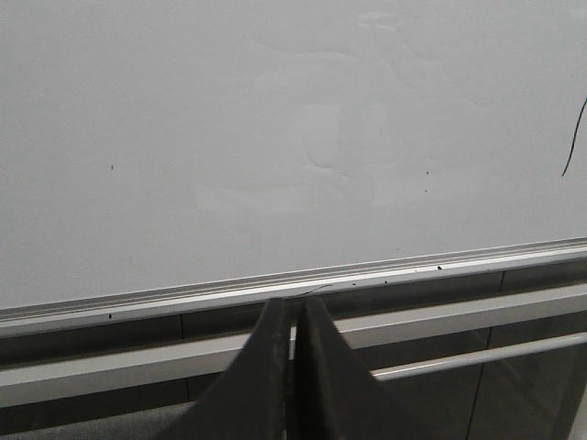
The whiteboard at pixel [183, 138] sits deeper in the scene than the spot at [283, 377], by 183 millimeters.
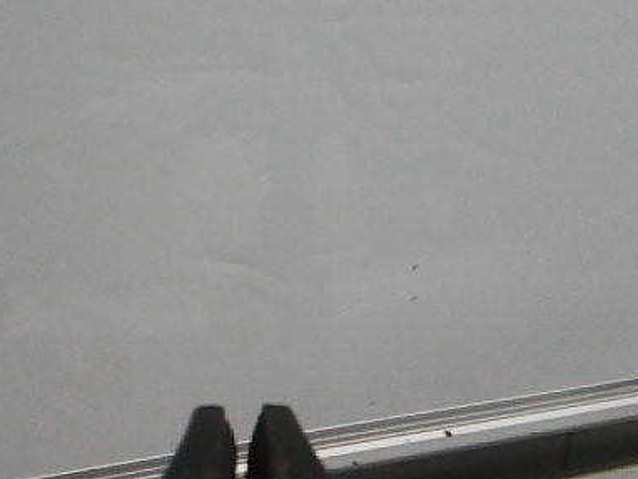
The spot at [540, 373] sits deeper in the scene than the spot at [217, 149], by 88 millimeters.
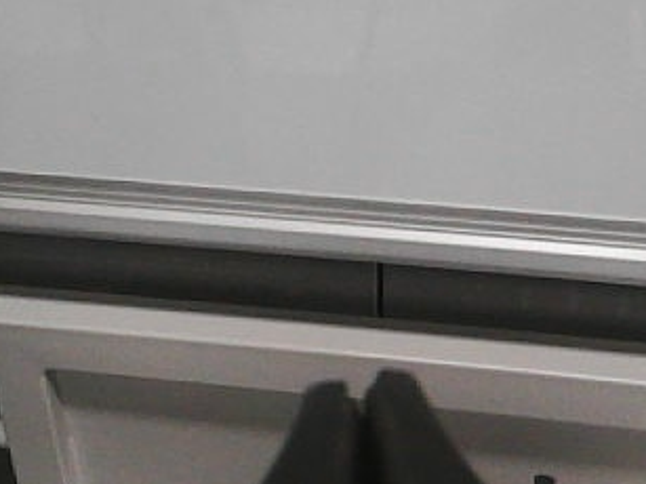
The spot at [104, 295] sits deeper in the scene than the spot at [356, 449], by 253 millimeters.
